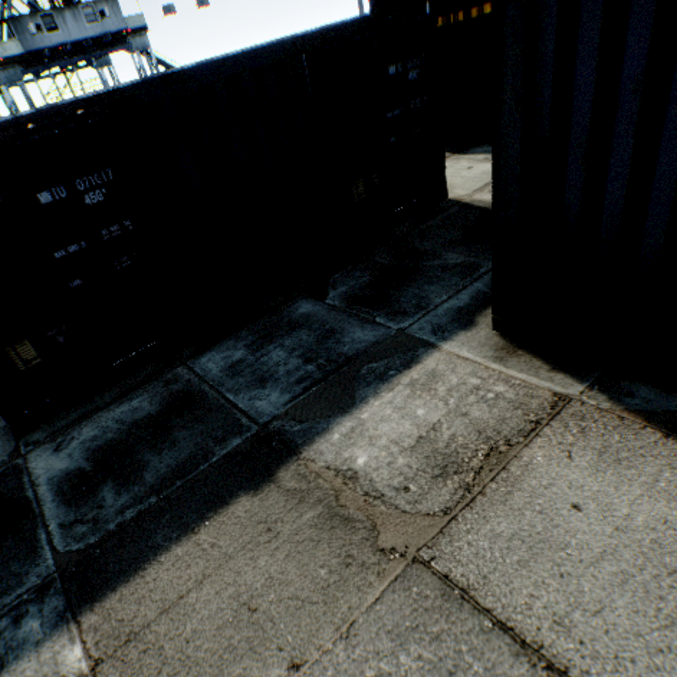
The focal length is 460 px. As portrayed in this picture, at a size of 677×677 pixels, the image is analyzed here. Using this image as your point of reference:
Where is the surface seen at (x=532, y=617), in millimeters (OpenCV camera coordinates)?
(1111, 1618, 2674)

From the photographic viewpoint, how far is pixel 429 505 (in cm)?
341

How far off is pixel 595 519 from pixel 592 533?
0.38 ft

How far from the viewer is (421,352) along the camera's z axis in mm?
5009

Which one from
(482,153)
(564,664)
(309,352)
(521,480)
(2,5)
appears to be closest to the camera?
(564,664)

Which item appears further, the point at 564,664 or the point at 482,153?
the point at 482,153

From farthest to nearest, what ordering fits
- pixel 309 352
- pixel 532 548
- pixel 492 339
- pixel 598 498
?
pixel 309 352
pixel 492 339
pixel 598 498
pixel 532 548

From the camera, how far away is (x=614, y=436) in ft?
12.0

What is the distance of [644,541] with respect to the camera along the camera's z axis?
9.69ft

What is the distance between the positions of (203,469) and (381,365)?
6.92ft

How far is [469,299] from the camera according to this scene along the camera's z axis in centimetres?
573

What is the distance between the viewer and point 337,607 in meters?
2.88

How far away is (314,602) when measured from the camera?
2925 millimetres

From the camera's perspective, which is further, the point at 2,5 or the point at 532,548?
the point at 2,5

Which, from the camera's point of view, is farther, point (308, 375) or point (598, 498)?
point (308, 375)

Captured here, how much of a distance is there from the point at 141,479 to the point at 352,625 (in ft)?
7.98

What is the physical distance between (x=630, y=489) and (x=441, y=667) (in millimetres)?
1779

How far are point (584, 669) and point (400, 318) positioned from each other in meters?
3.83

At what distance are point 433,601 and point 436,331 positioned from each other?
3.04m

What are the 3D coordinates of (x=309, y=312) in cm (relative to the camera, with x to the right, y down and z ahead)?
(-41, -33, 624)

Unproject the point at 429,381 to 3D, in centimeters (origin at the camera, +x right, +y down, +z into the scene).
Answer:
(87, 44, 459)

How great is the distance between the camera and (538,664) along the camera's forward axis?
2473mm

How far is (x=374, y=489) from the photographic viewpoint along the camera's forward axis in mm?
3612
